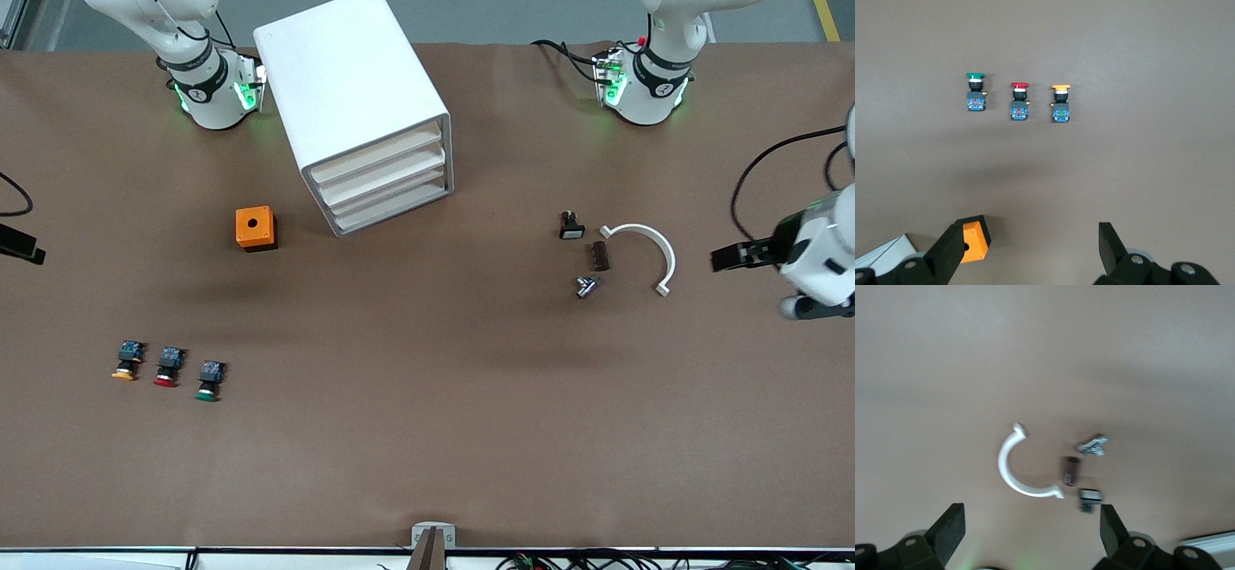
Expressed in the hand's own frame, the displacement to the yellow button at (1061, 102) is 4.5 cm right, 10.8 cm up and 33.3 cm forward.
